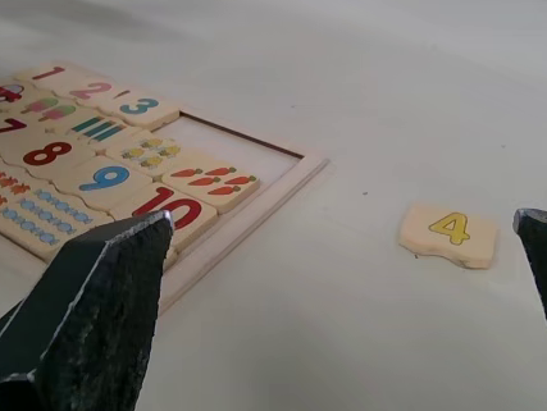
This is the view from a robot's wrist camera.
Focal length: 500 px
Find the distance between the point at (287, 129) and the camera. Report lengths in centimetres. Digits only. 26.7
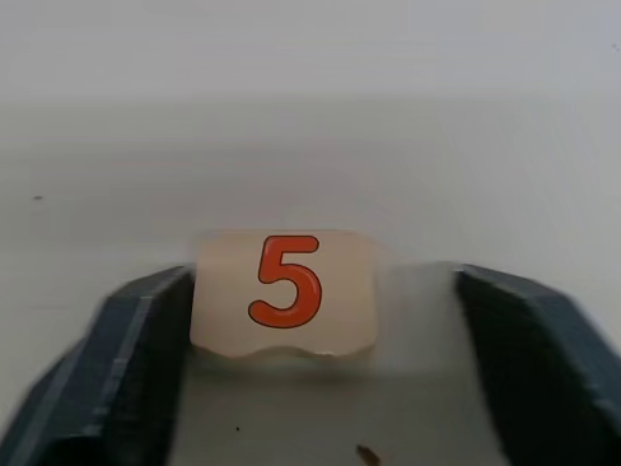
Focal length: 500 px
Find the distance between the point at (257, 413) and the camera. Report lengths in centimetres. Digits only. 8.9
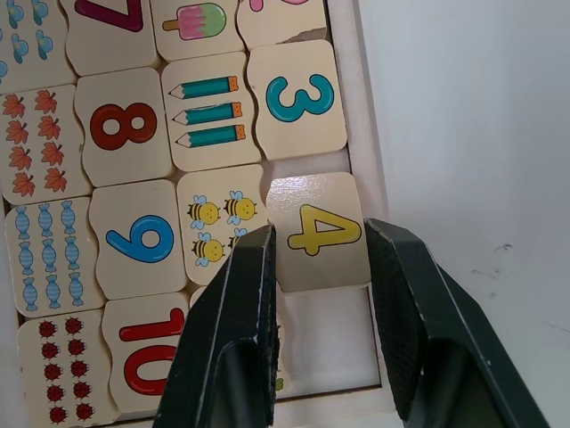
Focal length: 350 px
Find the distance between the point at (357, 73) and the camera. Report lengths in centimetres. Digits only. 11.2
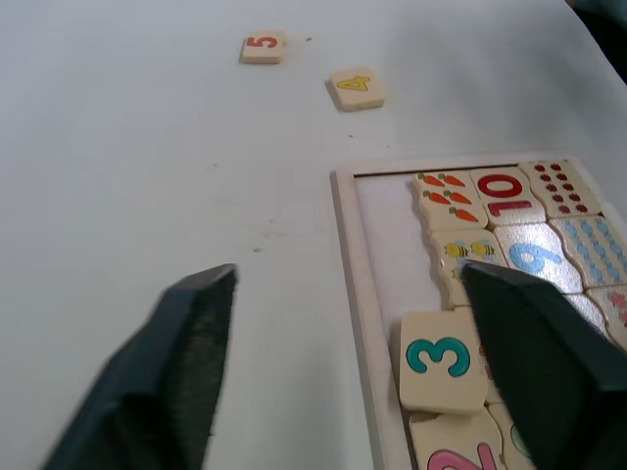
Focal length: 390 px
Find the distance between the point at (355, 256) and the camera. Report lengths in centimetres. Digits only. 17.1
